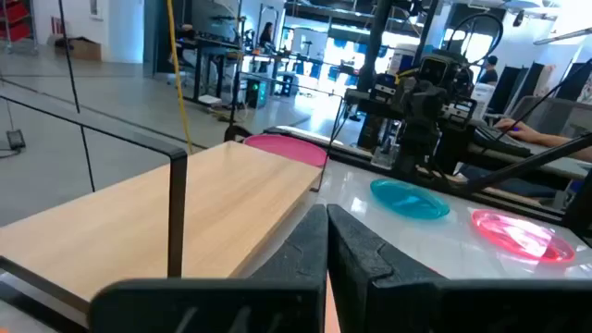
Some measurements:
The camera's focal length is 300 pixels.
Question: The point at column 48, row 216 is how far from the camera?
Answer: It's 29.9 centimetres away.

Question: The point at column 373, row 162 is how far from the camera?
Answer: It's 76.1 centimetres away.

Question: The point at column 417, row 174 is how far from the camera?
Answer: It's 73.6 centimetres away.

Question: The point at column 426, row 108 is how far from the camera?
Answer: It's 57.8 centimetres away.

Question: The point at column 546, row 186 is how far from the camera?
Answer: It's 100.5 centimetres away.

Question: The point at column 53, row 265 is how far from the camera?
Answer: It's 24.7 centimetres away.

